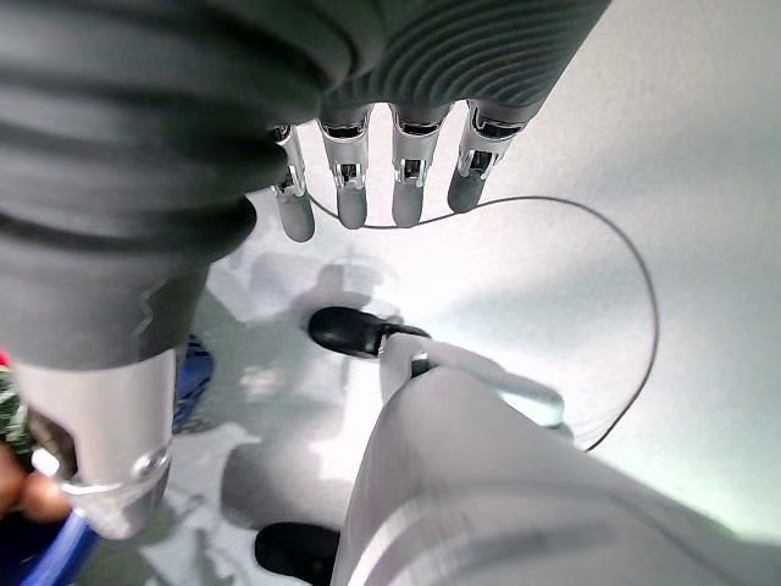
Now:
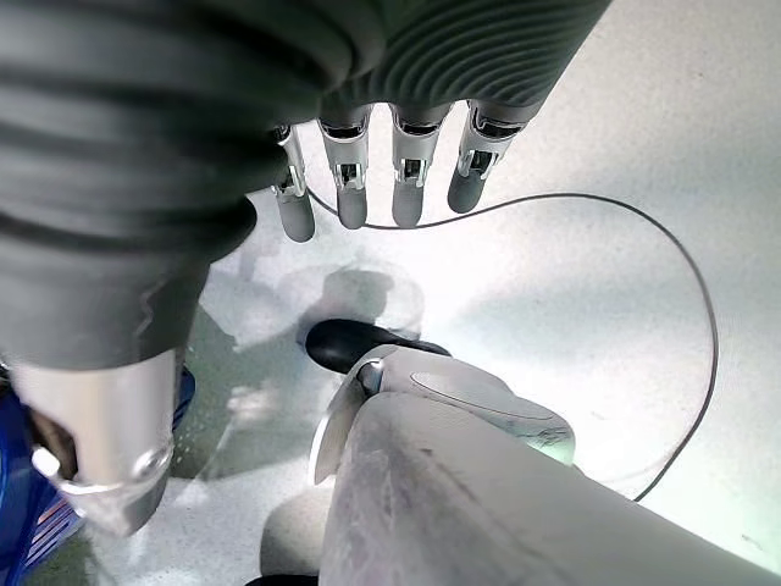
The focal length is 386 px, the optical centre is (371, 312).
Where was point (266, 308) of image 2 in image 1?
[272, 298]
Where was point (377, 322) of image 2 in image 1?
[368, 309]
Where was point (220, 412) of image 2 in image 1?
[234, 387]
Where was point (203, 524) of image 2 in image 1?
[221, 483]
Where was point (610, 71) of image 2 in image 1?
[572, 87]
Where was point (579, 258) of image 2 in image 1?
[542, 252]
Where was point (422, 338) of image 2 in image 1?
[406, 323]
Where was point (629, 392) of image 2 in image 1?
[582, 366]
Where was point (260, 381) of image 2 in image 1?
[268, 361]
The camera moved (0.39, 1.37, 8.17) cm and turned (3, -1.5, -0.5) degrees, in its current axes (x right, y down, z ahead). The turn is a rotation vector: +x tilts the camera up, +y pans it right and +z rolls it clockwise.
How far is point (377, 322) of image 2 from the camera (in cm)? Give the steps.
Match in image 1: (368, 309)
Lens distortion: small
Corrected for the turn = (368, 309) rotated by (-3, 1.5, 0.5) degrees = (378, 329)
Shift in y = 329 - 322 = 7 px, too small to triangulate
Estimated depth ~ 54.4 cm
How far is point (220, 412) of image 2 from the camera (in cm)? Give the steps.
Match in image 1: (234, 387)
Lens distortion: small
Corrected for the turn = (234, 387) rotated by (-3, 1.5, 0.5) degrees = (243, 406)
Shift in x = 243 - 220 = 23 px
Pixels from centre = 243 - 371 = -128 px
Depth = (focal length * move right - pixels from centre * move ahead) / shift = (386 * 0.39 - (-128) * 8.17) / 23 = (150.54 - (-1045.76)) / 23 = 1196.3 / 23 = 52.0 cm
